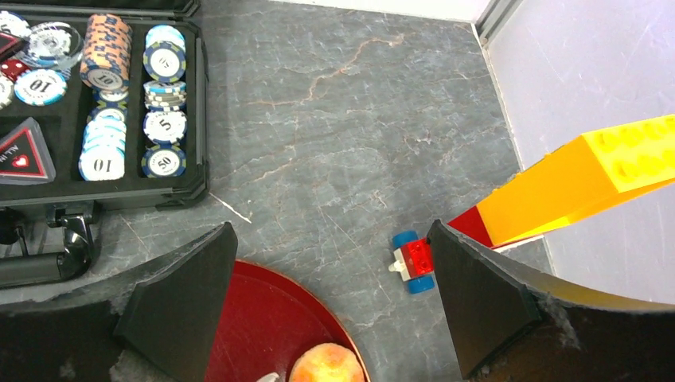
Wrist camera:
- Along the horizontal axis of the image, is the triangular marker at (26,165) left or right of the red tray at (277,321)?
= left
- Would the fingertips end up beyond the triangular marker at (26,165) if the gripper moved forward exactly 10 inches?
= yep
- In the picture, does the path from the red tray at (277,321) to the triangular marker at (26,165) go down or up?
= up
